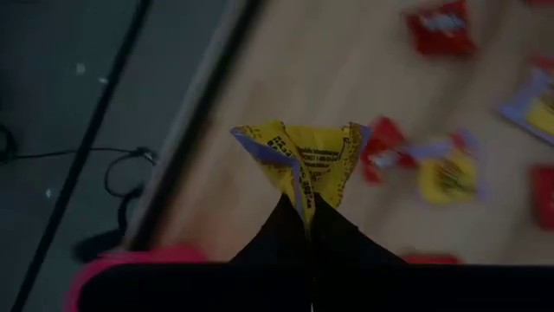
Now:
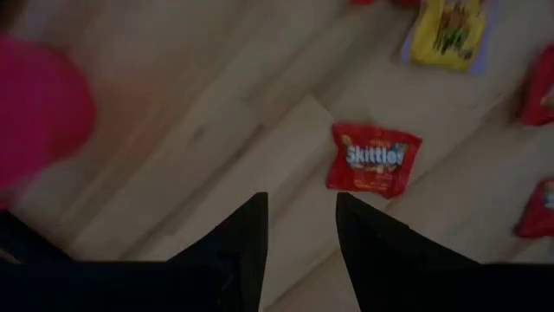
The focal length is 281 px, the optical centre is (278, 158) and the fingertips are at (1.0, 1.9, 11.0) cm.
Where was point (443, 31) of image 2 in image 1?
[441, 180]
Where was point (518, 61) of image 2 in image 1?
[517, 181]
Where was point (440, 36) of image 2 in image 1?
[441, 184]
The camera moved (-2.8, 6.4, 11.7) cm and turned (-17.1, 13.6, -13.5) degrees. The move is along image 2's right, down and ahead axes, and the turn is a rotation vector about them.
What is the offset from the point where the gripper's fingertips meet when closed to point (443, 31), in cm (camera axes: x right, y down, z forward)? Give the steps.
In image 1: (441, 180)
Lens distortion: small
With the camera's turn undone = (441, 180) rotated by (17.1, -13.6, 13.5) degrees = (363, 125)
Disparity in y = 125 − 31 = 94 px
Pixels from centre = 125 − 158 = -33 px
Depth = (focal length × move down − pixels from centre × move ahead) ÷ disparity = (281 × 6.4 − (-33) × 11.7) ÷ 94 = (1798.4 − (-386.1)) ÷ 94 = 2184.5 ÷ 94 = 23.2 cm
Right of the camera ≈ 13.7 cm
Down from the camera ≈ -10.7 cm
Offset = (right, down, depth) − fingertips = (13.7, -10.7, 23.2) − (1.0, 1.9, 11.0) = (12.7, -12.6, 12.2) cm
Between the fingers? no
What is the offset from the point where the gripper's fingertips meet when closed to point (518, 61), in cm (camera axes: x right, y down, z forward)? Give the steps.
In image 1: (517, 181)
Lens distortion: small
With the camera's turn undone = (517, 181) rotated by (17.1, -13.6, 13.5) degrees = (419, 140)
Disparity in x = 419 − 518 = -99 px
Pixels from centre = 419 − 278 = 141 px
Depth = (focal length × move right − pixels from centre × move ahead) ÷ disparity = (281 × (-2.8) − 141 × 11.7) ÷ (-99) = (-786.8 − 1649.7) ÷ (-99) = -2436.5 ÷ (-99) = 24.6 cm
Right of the camera ≈ 21.2 cm
Down from the camera ≈ -8.7 cm
Offset = (right, down, depth) − fingertips = (21.2, -8.7, 24.6) − (1.0, 1.9, 11.0) = (20.2, -10.6, 13.6) cm
Between the fingers? no
